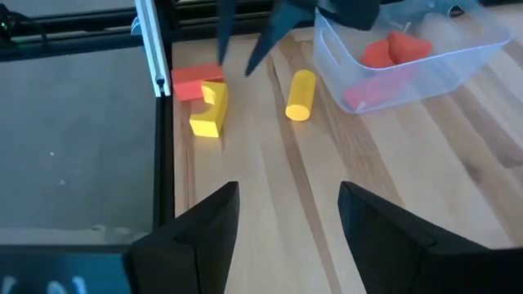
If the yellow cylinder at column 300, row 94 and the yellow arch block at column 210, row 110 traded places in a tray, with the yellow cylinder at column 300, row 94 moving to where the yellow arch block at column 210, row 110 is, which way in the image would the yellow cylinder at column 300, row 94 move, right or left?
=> left
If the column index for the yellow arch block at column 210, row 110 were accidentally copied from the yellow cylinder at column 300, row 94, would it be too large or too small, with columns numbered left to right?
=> too large
